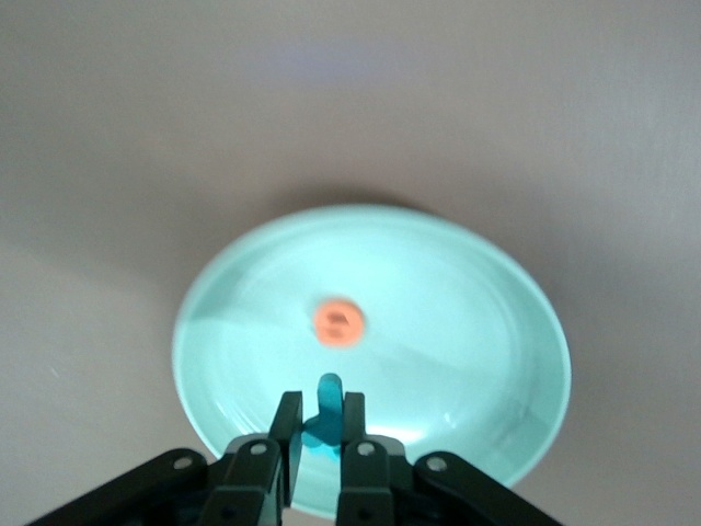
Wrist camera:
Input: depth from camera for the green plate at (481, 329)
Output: Its depth is about 8.5 in.
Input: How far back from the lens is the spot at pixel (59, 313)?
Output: Approximately 9.6 in.
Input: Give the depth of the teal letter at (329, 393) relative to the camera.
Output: Maybe 6.0 in.
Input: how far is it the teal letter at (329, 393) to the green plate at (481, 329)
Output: roughly 3.8 in
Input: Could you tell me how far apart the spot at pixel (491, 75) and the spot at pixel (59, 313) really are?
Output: Around 10.2 in.
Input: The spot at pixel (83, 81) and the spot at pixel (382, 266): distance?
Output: The distance is about 6.2 in.
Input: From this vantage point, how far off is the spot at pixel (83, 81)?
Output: About 7.3 in from the camera.
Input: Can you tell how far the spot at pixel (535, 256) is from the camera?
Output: It's about 8.0 in away.
